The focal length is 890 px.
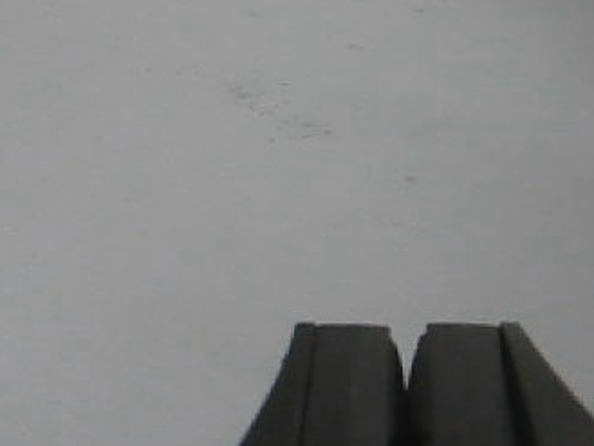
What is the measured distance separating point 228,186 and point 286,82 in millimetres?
546

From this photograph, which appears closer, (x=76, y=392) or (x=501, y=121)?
(x=76, y=392)

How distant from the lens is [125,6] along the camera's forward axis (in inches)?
103.33

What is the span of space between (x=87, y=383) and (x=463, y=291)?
25.84 inches

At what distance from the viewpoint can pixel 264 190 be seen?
1847 millimetres

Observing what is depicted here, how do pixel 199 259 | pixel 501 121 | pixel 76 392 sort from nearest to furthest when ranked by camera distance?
pixel 76 392
pixel 199 259
pixel 501 121

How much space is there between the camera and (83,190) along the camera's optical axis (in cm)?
179.0

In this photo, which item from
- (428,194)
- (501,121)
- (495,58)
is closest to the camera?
(428,194)

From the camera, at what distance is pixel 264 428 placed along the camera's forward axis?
0.123 metres

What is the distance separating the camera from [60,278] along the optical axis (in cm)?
156.2

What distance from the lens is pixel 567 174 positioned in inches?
79.83

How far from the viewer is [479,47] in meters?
2.646

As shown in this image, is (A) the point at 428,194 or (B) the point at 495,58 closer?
(A) the point at 428,194

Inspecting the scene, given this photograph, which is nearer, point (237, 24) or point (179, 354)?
point (179, 354)

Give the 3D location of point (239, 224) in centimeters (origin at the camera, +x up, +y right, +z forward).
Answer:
(-0.2, -11.0, 173.4)

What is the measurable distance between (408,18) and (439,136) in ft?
2.642

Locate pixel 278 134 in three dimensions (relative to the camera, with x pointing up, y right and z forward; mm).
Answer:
(204, -43, 2052)

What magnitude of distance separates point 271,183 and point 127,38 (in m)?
0.800

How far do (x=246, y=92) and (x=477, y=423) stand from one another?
2.136 meters

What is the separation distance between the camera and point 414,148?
2.056m

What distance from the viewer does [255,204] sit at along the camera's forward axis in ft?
5.900

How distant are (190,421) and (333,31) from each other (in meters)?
1.584

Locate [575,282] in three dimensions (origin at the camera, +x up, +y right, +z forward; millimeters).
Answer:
(-116, 529, 1670)
